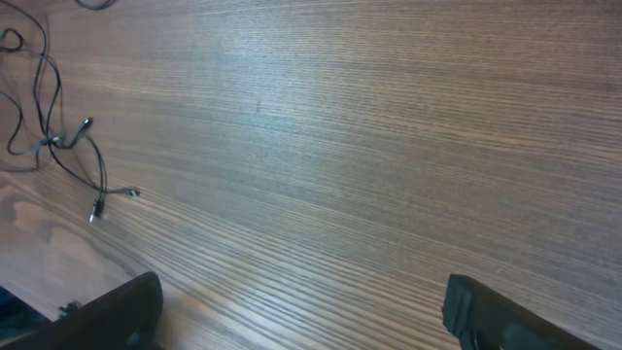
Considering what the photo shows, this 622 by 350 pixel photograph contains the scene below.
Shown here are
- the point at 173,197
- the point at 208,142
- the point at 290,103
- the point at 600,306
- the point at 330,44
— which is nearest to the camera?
the point at 600,306

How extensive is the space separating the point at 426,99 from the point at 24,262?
733 mm

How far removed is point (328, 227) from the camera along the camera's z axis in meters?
0.309

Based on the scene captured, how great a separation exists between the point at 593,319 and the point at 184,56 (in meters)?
0.454

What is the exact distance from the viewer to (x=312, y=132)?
30.9cm

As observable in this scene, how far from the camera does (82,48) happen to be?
460 millimetres

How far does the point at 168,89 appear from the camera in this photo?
15.31 inches

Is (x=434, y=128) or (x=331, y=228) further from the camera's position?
(x=331, y=228)

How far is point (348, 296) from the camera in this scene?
0.998 ft

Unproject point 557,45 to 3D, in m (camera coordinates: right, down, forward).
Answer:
(0.178, -0.092, 0.222)

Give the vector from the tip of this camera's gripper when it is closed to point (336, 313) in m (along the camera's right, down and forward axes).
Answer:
(0.029, 0.103, 0.216)

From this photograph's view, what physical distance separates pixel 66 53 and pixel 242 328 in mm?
481

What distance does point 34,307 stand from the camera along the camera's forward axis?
0.574 metres

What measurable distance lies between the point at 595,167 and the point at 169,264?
44.4cm

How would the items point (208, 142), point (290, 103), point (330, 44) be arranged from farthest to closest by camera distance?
point (208, 142) → point (290, 103) → point (330, 44)

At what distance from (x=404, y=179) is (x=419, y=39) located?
0.387 feet

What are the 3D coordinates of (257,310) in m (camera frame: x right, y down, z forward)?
(-0.057, 0.154, 0.354)

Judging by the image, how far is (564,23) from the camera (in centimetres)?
22.0

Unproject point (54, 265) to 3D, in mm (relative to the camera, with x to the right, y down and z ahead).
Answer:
(-432, 157, 533)

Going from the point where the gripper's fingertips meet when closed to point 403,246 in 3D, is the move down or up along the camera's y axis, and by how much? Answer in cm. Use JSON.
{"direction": "down", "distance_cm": 2.9}

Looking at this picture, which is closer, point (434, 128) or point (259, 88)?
point (434, 128)

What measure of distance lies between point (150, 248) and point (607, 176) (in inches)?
18.87

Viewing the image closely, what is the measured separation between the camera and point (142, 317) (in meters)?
0.083

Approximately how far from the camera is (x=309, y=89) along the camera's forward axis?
1.009ft

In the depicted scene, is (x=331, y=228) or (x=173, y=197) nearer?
(x=331, y=228)

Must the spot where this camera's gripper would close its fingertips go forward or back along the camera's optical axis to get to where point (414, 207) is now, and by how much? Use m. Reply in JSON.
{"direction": "forward", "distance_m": 0.178}

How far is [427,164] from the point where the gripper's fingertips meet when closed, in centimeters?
20.3
